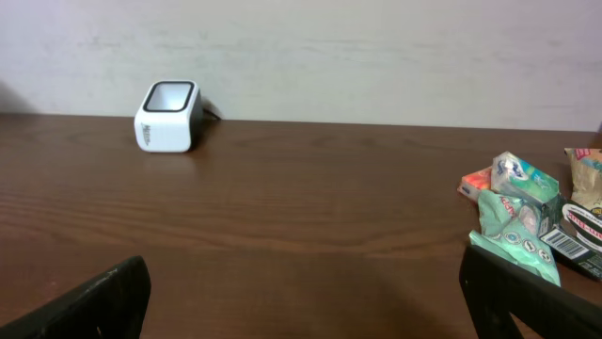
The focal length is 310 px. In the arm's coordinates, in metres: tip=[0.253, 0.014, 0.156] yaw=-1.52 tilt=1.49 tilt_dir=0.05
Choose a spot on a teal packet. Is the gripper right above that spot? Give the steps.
Teal packet: at (511, 217)
Spot straight below the gripper: below the image
Offset right in the image ≈ 0.220 m
Offset up in the image ≈ 0.185 m
Image right, in the arm's axes = (cos(yaw), sin(yaw)) = (cos(-1.52), sin(-1.52)) = (0.051, -0.999)
Image up, in the arm's axes = (-sin(yaw), cos(yaw)) = (0.999, 0.051)
Move = offset right * image right + offset up * image up = 0.220 * (0.051, -0.999) + 0.185 * (0.999, 0.051) = (0.196, -0.210) m
New position = tip + move = (0.253, 0.014) + (0.196, -0.210) = (0.449, -0.196) m
Distance to move = sqrt(0.196^2 + (-0.210)^2) = 0.287 m
Lined up (within 0.02 m)? 0.287 >= 0.02, so no
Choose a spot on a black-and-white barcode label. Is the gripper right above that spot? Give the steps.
Black-and-white barcode label: at (557, 239)
Spot straight below the gripper: below the image
Offset right in the image ≈ 0.241 m
Offset up in the image ≈ 0.149 m
Image right, in the arm's axes = (cos(yaw), sin(yaw)) = (cos(-1.52), sin(-1.52)) = (0.051, -0.999)
Image up, in the arm's axes = (-sin(yaw), cos(yaw)) = (0.999, 0.051)
Move = offset right * image right + offset up * image up = 0.241 * (0.051, -0.999) + 0.149 * (0.999, 0.051) = (0.161, -0.233) m
New position = tip + move = (0.253, 0.014) + (0.161, -0.233) = (0.414, -0.219) m
Distance to move = sqrt(0.161^2 + (-0.233)^2) = 0.283 m
Lined up (within 0.02 m)? 0.283 >= 0.02, so no
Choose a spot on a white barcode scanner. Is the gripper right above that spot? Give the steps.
White barcode scanner: at (167, 118)
Spot straight below the gripper: below the image
Offset right in the image ≈ -0.204 m
Offset up in the image ≈ 0.378 m
Image right, in the arm's axes = (cos(yaw), sin(yaw)) = (cos(-1.52), sin(-1.52)) = (0.051, -0.999)
Image up, in the arm's axes = (-sin(yaw), cos(yaw)) = (0.999, 0.051)
Move = offset right * image right + offset up * image up = -0.204 * (0.051, -0.999) + 0.378 * (0.999, 0.051) = (0.367, 0.223) m
New position = tip + move = (0.253, 0.014) + (0.367, 0.223) = (0.620, 0.237) m
Distance to move = sqrt(0.367^2 + 0.223^2) = 0.429 m
Lined up (within 0.02 m)? 0.429 >= 0.02, so no
